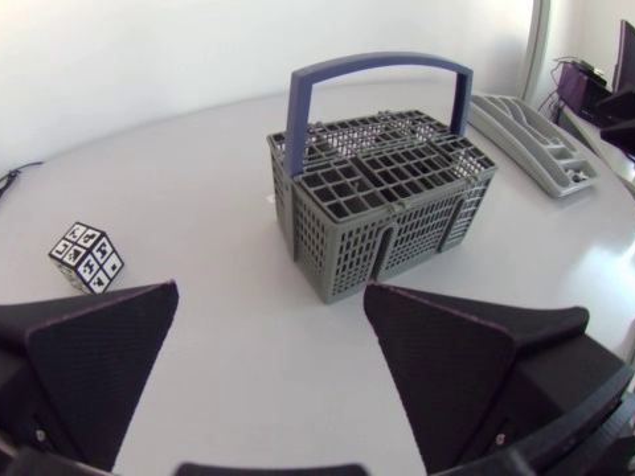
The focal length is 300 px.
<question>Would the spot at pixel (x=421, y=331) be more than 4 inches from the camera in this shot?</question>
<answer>no</answer>
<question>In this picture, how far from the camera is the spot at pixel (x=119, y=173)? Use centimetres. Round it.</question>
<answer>44 centimetres</answer>
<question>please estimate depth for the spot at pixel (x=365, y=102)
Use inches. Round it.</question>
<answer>26 inches</answer>
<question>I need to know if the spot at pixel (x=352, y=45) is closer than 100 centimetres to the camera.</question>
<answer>yes</answer>
